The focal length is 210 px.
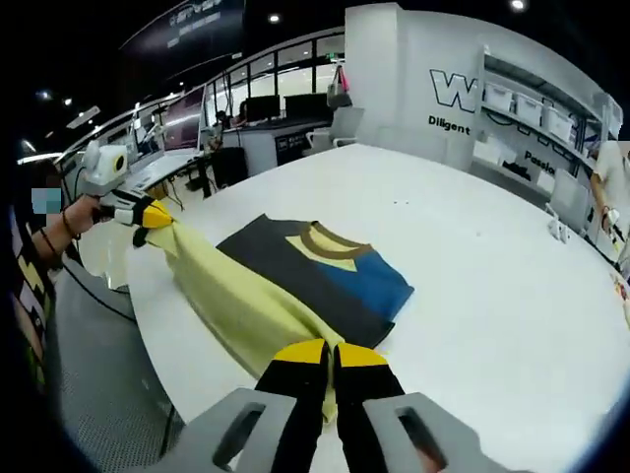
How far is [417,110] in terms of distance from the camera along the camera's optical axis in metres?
1.95

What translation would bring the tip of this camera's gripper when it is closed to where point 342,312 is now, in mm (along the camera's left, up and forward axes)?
(-8, -30, 129)

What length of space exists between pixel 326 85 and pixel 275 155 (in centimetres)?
201.5

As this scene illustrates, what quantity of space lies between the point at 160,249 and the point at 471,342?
1.990 ft

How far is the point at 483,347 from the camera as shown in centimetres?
19.8

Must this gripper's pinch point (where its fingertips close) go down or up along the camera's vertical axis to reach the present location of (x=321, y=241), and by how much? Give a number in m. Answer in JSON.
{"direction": "up", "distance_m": 0.063}

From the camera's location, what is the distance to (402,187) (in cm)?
58.4

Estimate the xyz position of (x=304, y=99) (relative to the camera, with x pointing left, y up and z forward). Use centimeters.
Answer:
(38.0, 248.9, 285.8)

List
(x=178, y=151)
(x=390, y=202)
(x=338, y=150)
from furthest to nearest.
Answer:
(x=338, y=150) > (x=178, y=151) > (x=390, y=202)

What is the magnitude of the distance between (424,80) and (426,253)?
2566 millimetres

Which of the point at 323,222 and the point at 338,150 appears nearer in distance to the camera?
the point at 323,222

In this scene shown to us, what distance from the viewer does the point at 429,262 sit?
0.33 metres

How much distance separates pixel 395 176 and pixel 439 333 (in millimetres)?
559

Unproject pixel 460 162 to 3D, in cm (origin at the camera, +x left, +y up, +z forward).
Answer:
(-160.7, 101.9, 198.9)

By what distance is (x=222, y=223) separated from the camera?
43.4 centimetres

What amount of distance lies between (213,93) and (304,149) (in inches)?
176.57

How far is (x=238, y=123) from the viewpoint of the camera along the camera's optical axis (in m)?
2.50

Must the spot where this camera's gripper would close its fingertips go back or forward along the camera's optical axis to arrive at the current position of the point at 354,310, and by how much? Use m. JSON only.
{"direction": "forward", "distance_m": 0.131}

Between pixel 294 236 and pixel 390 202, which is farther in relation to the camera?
pixel 390 202

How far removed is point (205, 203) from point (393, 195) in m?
0.54

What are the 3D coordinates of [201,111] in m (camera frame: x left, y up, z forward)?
(0.396, 0.423, 0.462)

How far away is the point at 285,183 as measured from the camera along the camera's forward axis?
1.958 ft

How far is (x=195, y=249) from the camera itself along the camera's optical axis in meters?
0.21

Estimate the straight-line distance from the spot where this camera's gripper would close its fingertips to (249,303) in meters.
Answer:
0.08

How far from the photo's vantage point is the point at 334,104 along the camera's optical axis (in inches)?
83.77

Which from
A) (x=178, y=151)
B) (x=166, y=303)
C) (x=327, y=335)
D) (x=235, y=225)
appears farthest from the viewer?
(x=178, y=151)

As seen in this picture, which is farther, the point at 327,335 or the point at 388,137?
the point at 388,137
